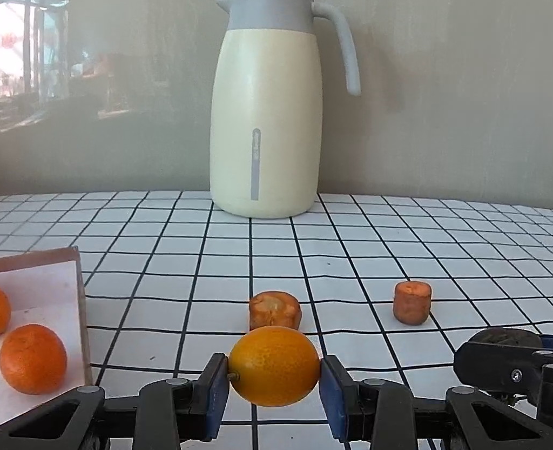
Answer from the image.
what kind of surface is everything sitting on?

White surface with a black grid pattern

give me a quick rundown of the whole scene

A black two-finger gripper has an orange fruit between its fingers, with two small brownish-orange pieces further back on a white gridded surface. A cream jug with a grey top and handle stands at the back against a plain pale backdrop. On the left, a light open container holds more orange fruit, and part of a dark object shows at the right edge.

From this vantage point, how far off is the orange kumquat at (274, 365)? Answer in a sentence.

It's about 0.134 metres away.

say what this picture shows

A black gripper holds an orange fruit over a white gridded surface, with a cream jug standing behind it.

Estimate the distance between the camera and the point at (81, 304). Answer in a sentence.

It's roughly 0.215 metres from the lens.

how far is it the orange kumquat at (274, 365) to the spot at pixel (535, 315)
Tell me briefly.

About 0.282 metres apart.

